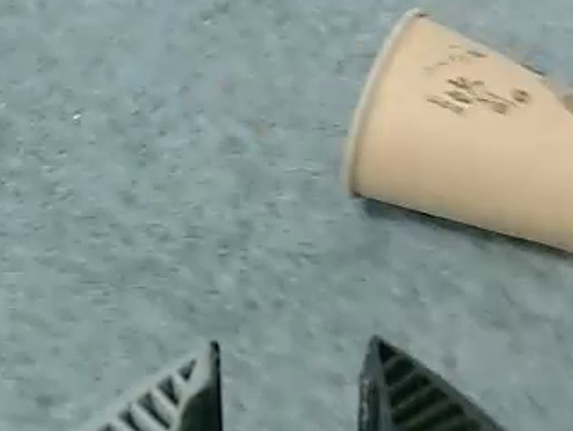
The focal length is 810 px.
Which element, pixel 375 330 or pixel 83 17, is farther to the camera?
pixel 83 17

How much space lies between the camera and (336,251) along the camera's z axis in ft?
0.977

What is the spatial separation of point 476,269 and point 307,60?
12.8 cm

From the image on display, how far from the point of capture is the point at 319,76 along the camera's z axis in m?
0.354

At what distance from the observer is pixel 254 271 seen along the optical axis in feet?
0.969

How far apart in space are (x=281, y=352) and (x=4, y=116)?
17.4cm

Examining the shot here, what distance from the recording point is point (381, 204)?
0.309m

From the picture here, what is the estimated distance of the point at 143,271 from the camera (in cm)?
30.1

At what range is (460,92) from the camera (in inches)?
10.51

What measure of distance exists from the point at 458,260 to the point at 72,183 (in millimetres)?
156

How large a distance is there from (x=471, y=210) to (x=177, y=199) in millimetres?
113

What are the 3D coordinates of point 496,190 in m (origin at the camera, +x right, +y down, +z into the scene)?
(0.070, -0.008, 0.271)

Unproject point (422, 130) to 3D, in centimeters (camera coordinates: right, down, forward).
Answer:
(4.5, -2.8, 26.9)

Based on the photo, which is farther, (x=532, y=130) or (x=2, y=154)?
(x=2, y=154)

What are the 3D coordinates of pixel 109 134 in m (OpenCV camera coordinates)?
(-0.075, -0.034, 0.345)

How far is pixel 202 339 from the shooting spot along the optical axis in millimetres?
280

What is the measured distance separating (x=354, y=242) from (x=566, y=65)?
129 millimetres

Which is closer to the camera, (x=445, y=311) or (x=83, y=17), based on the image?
(x=445, y=311)

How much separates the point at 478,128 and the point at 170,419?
0.186m

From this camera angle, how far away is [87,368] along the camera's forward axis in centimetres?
27.9

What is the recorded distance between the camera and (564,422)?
254 millimetres
